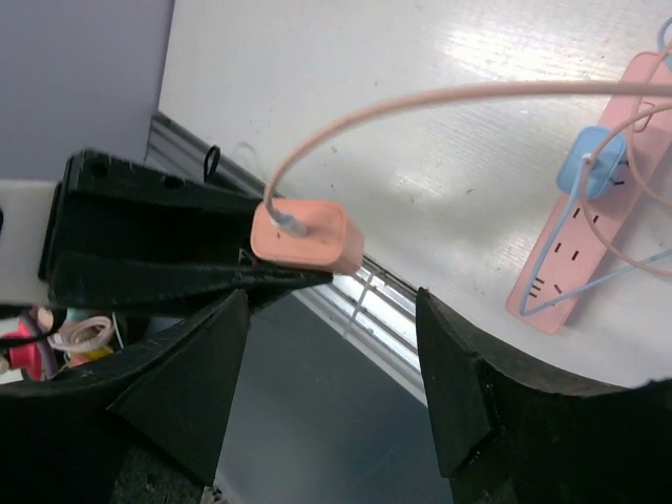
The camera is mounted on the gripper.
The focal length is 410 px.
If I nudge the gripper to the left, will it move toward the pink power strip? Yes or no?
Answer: no
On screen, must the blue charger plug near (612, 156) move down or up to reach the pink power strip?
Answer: down
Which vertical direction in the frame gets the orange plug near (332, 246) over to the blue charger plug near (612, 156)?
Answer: up
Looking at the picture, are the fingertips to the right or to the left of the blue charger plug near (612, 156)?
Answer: left
